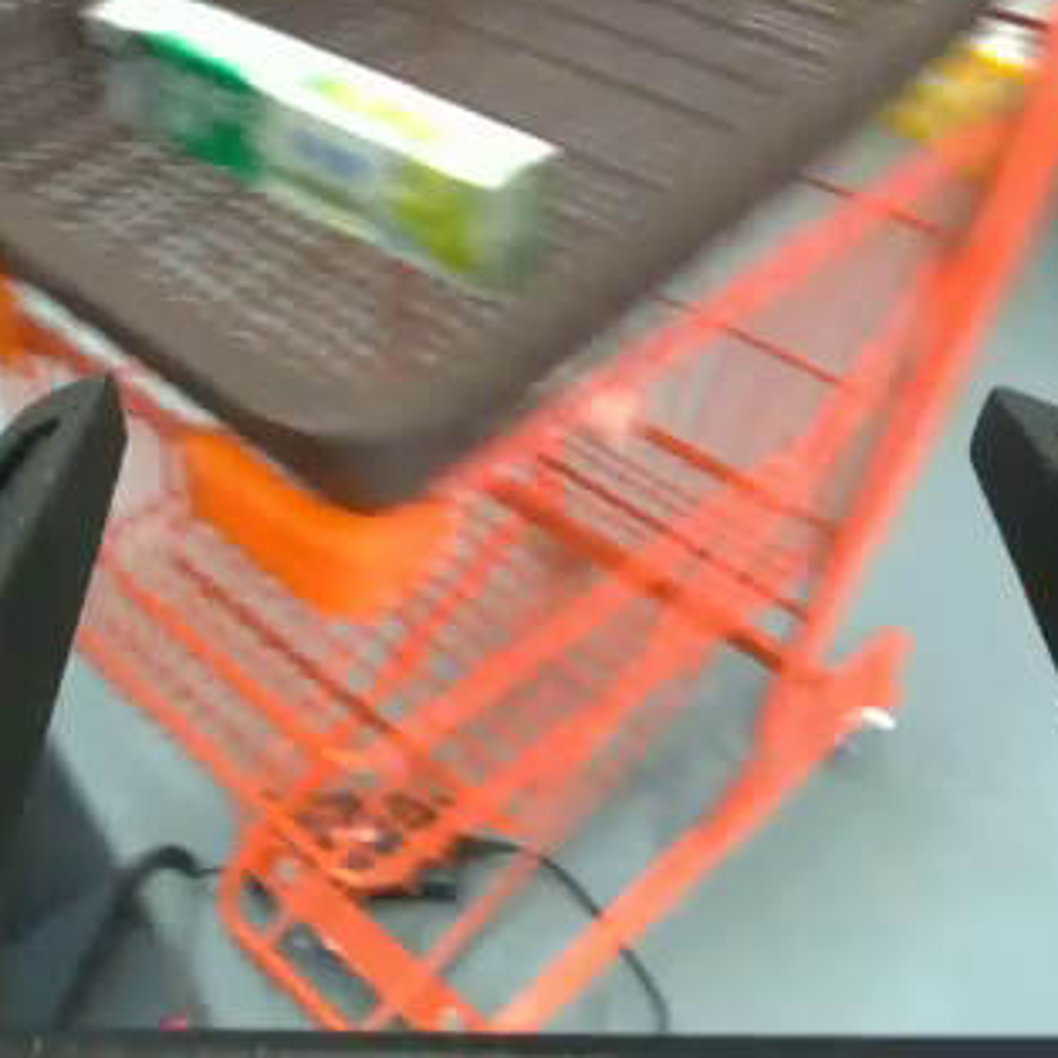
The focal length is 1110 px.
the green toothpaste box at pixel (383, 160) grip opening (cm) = 5.8
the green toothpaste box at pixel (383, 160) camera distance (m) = 0.399
